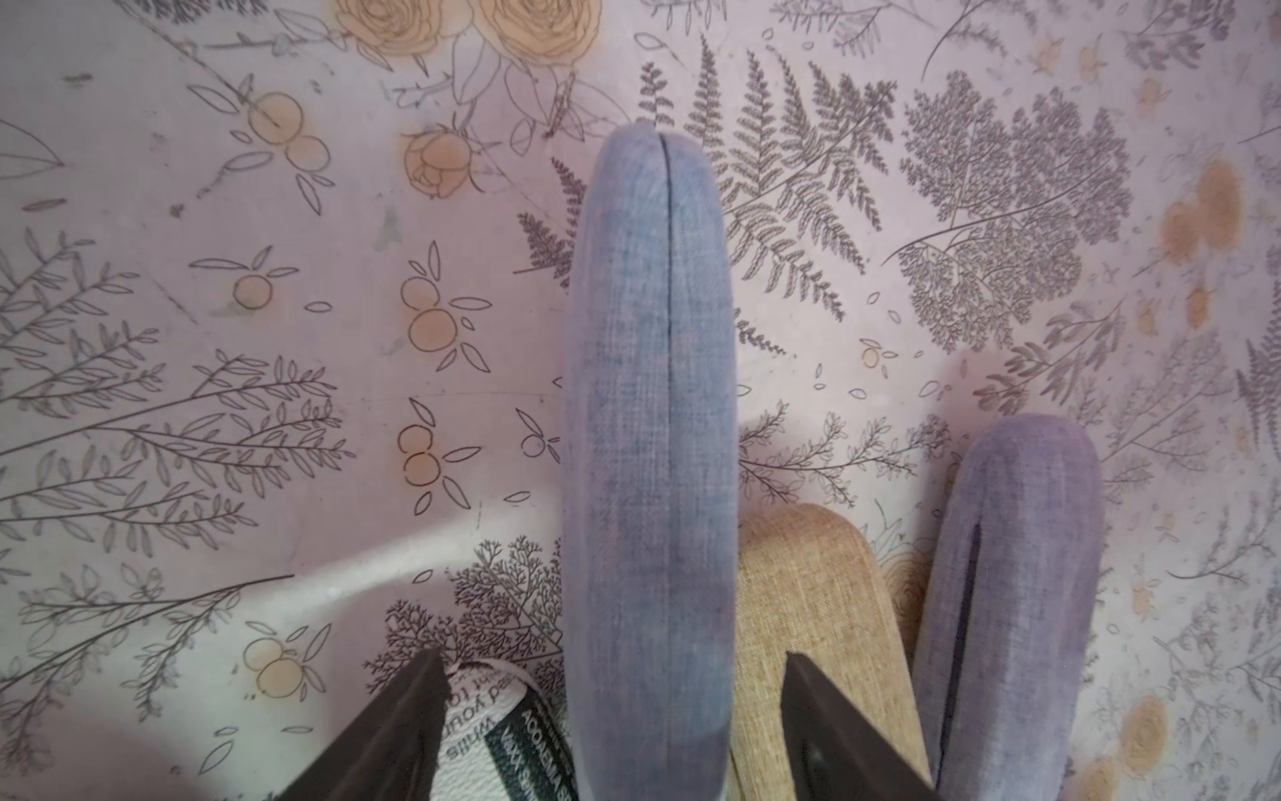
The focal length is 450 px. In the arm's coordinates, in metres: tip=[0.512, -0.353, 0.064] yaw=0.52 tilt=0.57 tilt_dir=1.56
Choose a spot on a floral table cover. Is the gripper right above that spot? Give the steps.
Floral table cover: at (207, 348)
Where the gripper would land: (625, 668)
Error right in the image ≈ -0.093 m
Error up in the image ≈ 0.066 m
Image right, in the arm's axes = (cos(yaw), sin(yaw)) = (cos(0.52), sin(0.52)) = (0.868, 0.497)
Image up, in the arm's axes = (-sin(yaw), cos(yaw)) = (-0.497, 0.868)
Move = error right × image right + error up × image up = -0.093 × (0.868, 0.497) + 0.066 × (-0.497, 0.868) = (-0.114, 0.011) m
Target = tip + move = (0.512, -0.353) + (-0.114, 0.011) = (0.398, -0.342) m
Length of the move = √((-0.114)² + 0.011²) = 0.115 m
Lined up (within 0.02 m)? 0.115 ≥ 0.02, so no
